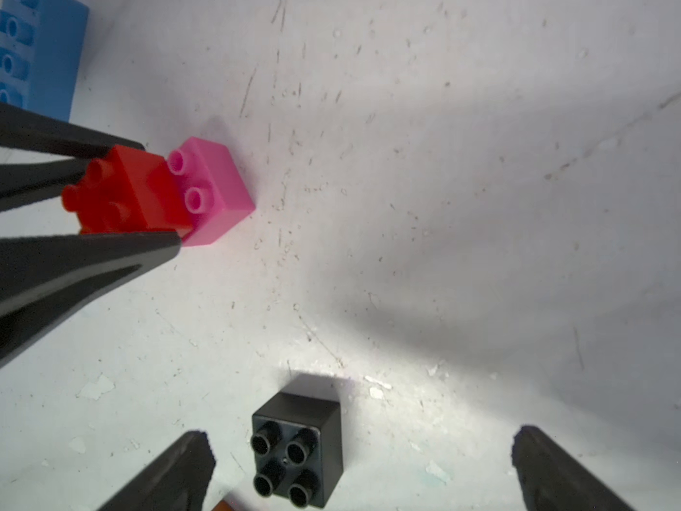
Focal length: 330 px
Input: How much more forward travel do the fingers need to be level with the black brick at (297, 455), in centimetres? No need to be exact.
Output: 2 cm
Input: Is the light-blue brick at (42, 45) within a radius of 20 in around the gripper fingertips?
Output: yes
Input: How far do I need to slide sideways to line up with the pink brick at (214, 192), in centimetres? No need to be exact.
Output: left 6 cm
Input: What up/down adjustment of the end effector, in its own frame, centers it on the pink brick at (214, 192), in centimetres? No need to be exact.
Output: up 5 cm
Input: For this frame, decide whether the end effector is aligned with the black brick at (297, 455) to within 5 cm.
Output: yes
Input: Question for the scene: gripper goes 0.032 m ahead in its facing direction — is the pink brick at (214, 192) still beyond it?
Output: yes
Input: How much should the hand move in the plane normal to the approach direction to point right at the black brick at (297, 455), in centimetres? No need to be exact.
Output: left 2 cm / down 3 cm
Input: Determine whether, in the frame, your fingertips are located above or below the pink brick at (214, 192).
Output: below
